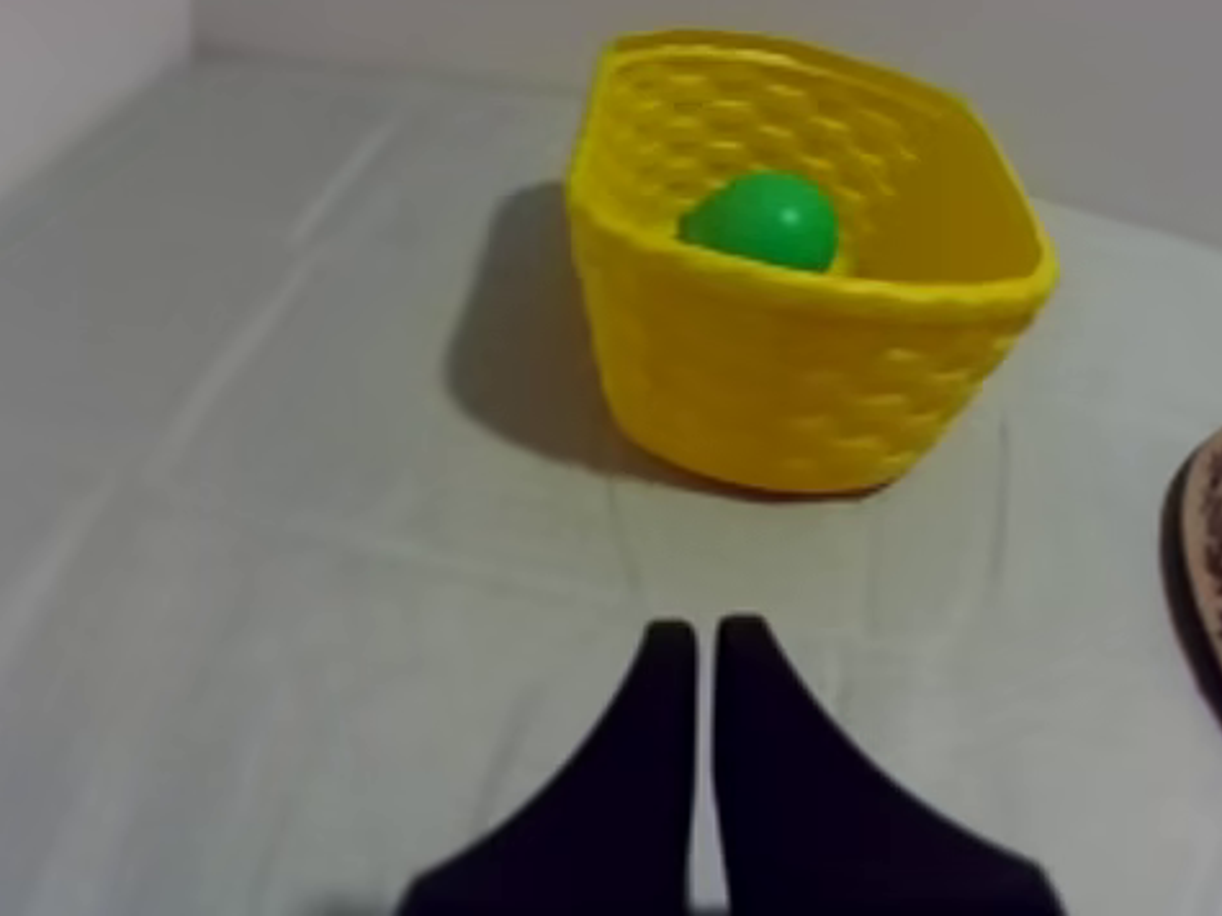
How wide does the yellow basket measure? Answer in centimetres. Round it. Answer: 17
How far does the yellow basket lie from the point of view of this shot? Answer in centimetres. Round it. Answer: 35
